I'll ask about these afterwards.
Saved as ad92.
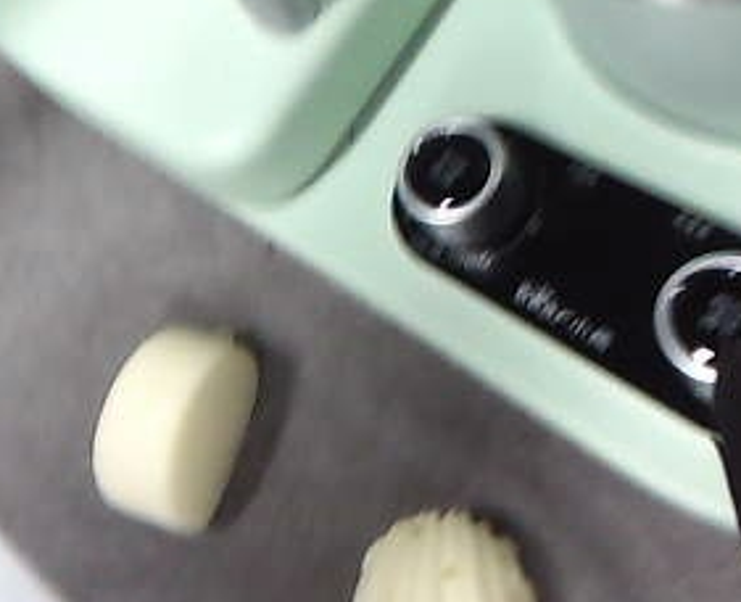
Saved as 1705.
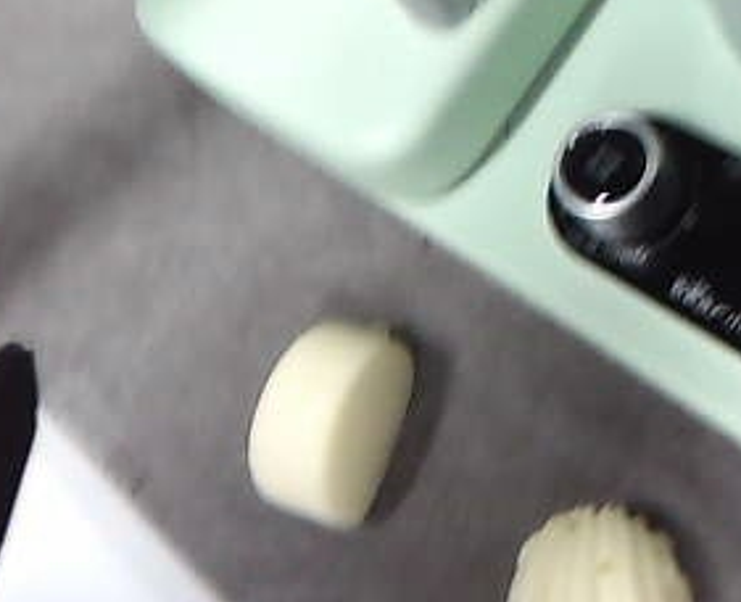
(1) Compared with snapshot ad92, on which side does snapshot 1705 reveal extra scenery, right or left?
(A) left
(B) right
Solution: A
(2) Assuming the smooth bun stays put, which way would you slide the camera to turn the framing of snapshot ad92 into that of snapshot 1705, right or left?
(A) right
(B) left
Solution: B
